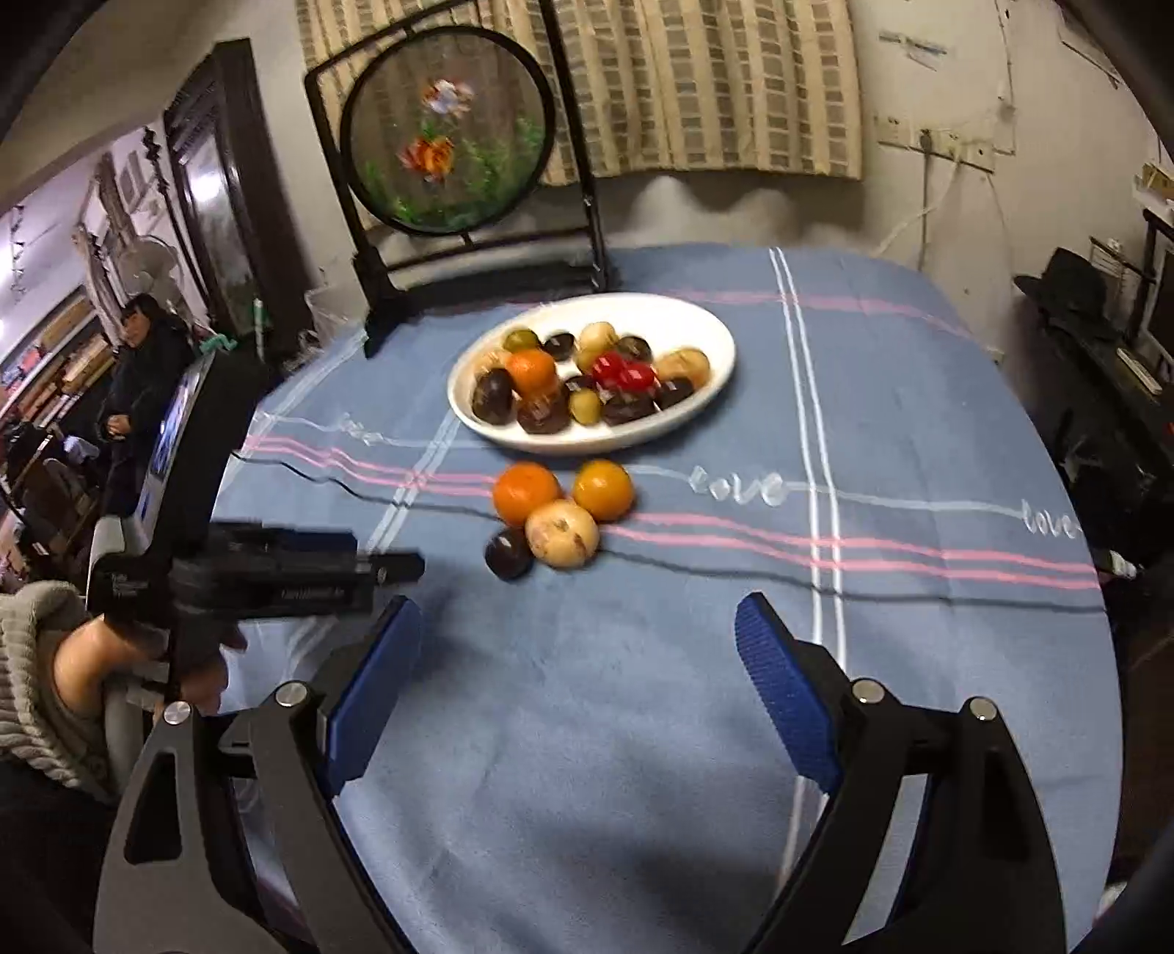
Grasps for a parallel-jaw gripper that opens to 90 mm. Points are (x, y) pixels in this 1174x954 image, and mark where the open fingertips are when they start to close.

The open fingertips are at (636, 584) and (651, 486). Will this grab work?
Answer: No

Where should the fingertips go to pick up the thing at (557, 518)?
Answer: [[542, 576], [571, 484]]

